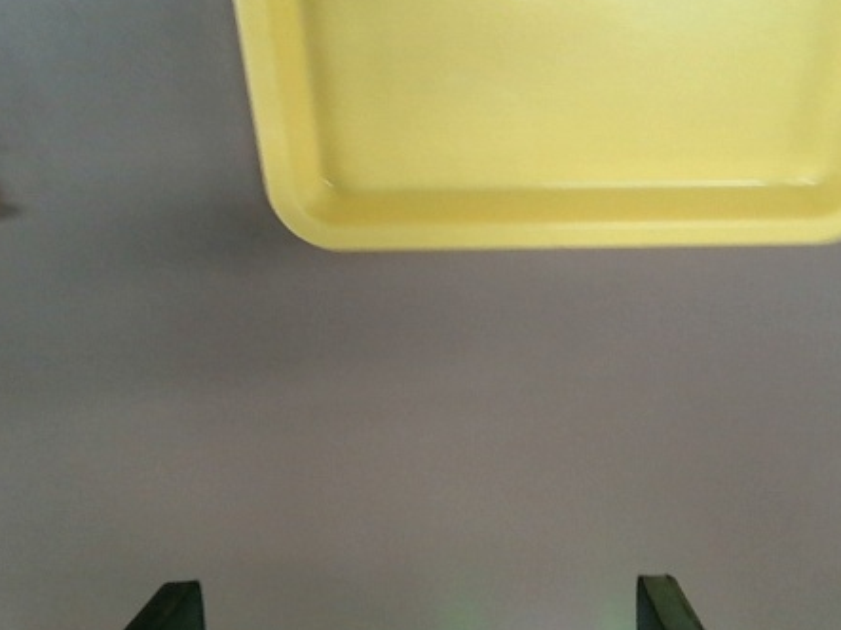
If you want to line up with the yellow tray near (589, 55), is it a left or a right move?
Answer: right
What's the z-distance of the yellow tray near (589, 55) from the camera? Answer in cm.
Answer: 37.7
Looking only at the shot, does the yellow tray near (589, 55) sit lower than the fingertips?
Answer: no
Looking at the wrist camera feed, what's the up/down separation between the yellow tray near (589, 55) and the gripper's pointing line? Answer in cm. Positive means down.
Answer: -17.2
